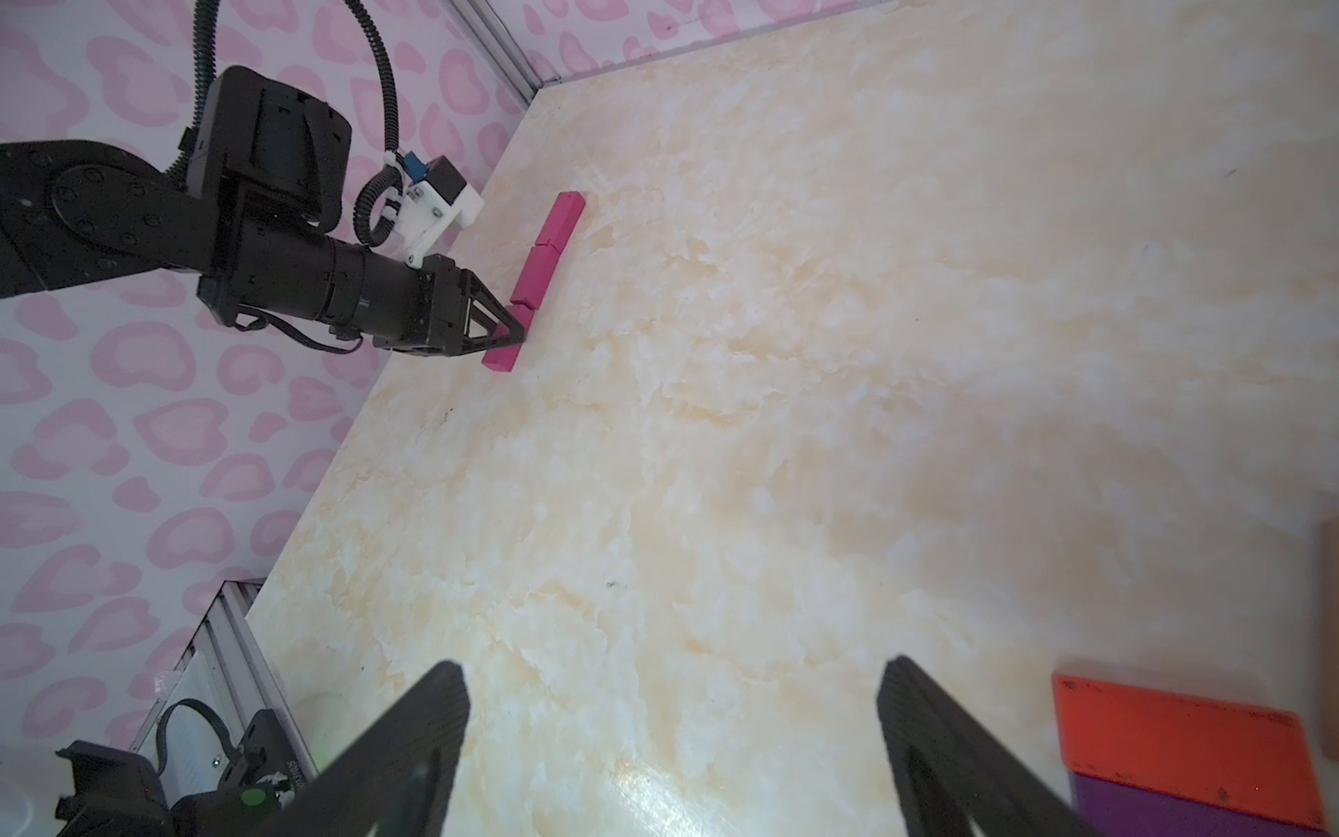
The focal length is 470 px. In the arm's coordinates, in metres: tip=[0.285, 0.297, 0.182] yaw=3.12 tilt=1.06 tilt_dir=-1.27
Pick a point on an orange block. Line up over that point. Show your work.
Orange block: pixel (1188, 748)
Going straight down, the gripper lands at: (839, 697)
Offset right in the picture ≈ 0.114 m
Offset up in the picture ≈ -0.015 m
Picture right, in the arm's axes = (cos(yaw), sin(yaw)) = (cos(3.12), sin(3.12)) = (-1.000, 0.022)
Picture up, in the arm's axes = (-sin(yaw), cos(yaw)) = (-0.022, -1.000)
Move = offset right × picture right + offset up × picture up = 0.114 × (-1.000, 0.022) + (-0.015) × (-0.022, -1.000) = (-0.114, 0.018) m
Target = tip + move = (0.285, 0.297) + (-0.114, 0.018) = (0.171, 0.315) m
Length of the move = √((-0.114)² + 0.018²) = 0.115 m
Lined up already (within 0.02 m)? 0.115 ≥ 0.02, so no
